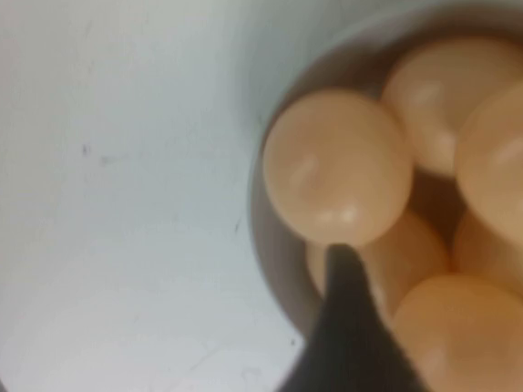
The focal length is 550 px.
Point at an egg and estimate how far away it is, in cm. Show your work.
Position in the image: (339, 164)
Edges: (262, 166), (411, 166)
Size in pixels = 411 − 262 = 149 px
Actual size ≈ 4.3 cm
Depth = focal length × actual size ÷ size in pixels = 550 × 4.3 ÷ 149 = 15.9 cm
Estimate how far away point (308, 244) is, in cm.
18.9
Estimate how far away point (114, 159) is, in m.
0.25
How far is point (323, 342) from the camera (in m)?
0.08
